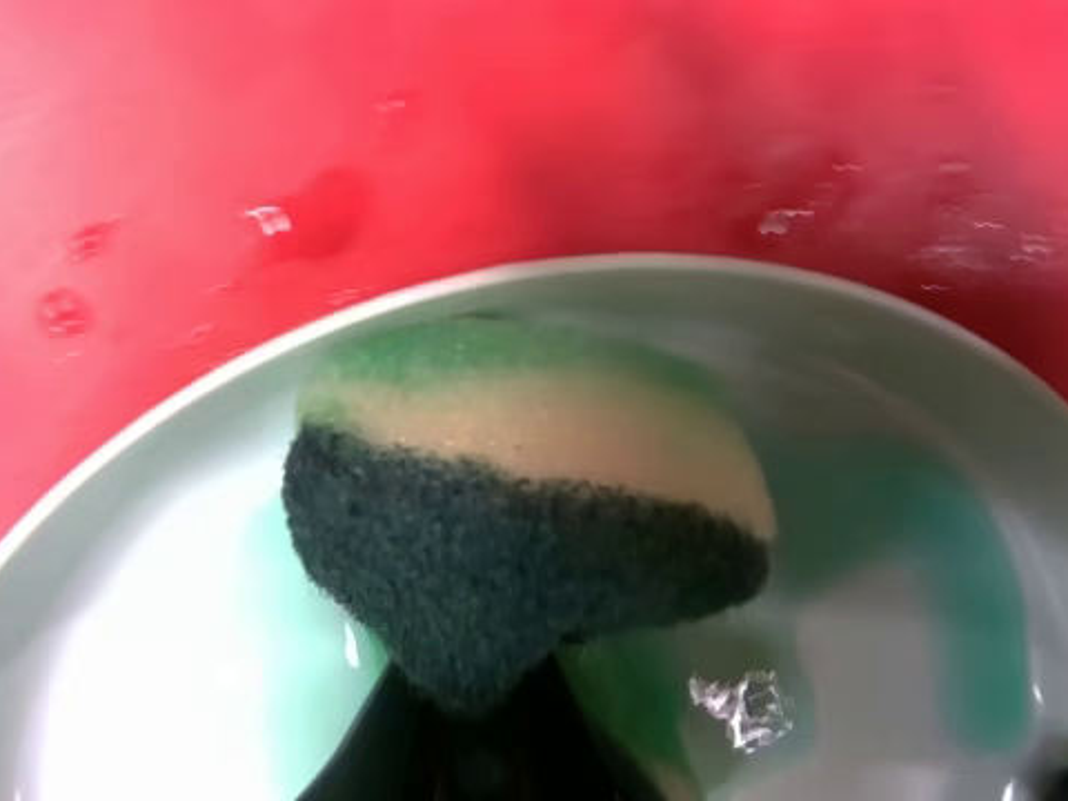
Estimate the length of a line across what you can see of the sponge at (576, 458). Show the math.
Physical size ~ 5.7 cm
Opposite edges: (311, 572), (722, 396)
Size in the image = sqrt((722 - 311)**2 + (572 - 396)**2) = 447 px
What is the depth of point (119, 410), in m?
0.092
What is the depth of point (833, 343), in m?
0.097
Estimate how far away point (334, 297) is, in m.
0.092
